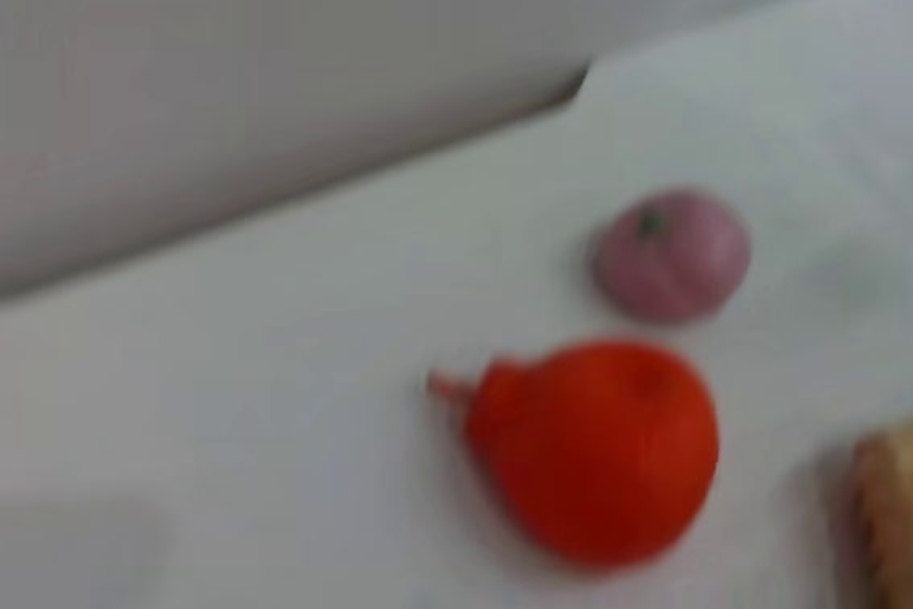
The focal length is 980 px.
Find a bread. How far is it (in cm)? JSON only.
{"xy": [892, 511], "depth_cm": 38.2}
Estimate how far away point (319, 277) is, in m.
0.414
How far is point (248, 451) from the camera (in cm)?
35.4
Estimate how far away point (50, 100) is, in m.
0.332
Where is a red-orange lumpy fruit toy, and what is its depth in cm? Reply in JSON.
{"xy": [601, 448], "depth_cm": 32.4}
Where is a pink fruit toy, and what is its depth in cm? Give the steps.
Location: (672, 256)
Opposite edges: (611, 301), (736, 216)
Size in the image = sqrt((736 - 611)^2 + (301 - 216)^2) = 151 px
Physical size ≈ 6.5 cm
Depth = focal length * physical size / size in the image = 980 * 6.5 / 151 = 42.2 cm
